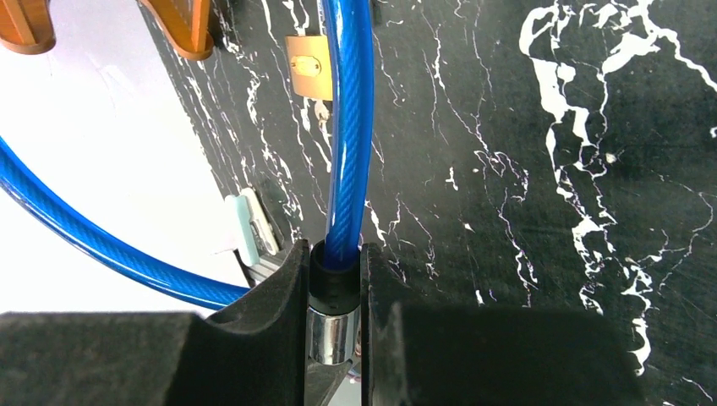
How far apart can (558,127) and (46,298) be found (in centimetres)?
69.0

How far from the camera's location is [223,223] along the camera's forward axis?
2.235 ft

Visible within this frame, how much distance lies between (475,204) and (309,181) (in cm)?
19.6

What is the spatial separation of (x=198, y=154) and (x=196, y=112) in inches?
3.96

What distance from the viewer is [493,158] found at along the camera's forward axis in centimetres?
21.0

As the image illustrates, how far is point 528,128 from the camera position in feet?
0.613

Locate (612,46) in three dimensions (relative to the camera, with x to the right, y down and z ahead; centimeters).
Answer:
(10.2, -6.5, 14.6)

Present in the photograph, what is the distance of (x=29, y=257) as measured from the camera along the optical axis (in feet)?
1.716

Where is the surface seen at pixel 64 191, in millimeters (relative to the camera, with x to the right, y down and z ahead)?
(-439, -23, 541)

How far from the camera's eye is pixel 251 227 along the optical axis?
517mm

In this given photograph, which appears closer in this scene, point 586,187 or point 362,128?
point 362,128

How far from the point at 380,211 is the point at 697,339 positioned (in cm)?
20.8

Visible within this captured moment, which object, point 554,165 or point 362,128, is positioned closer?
point 362,128

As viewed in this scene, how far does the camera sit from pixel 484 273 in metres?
0.253

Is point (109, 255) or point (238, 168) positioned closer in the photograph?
point (109, 255)

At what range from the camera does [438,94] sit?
0.219 metres

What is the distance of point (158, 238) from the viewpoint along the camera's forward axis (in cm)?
62.0

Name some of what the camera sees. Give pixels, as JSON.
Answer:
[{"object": "blue cable", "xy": [347, 126]}]
